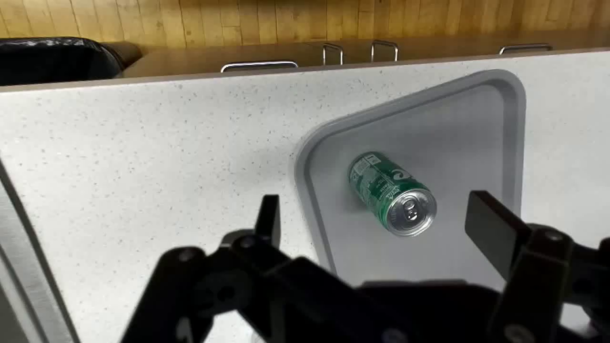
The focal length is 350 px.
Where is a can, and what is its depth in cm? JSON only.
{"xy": [397, 196], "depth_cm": 32.4}
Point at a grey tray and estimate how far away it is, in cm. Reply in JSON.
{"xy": [448, 130], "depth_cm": 43.7}
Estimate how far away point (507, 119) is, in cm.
45.1
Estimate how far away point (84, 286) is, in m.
0.390
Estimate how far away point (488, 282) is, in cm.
57.5
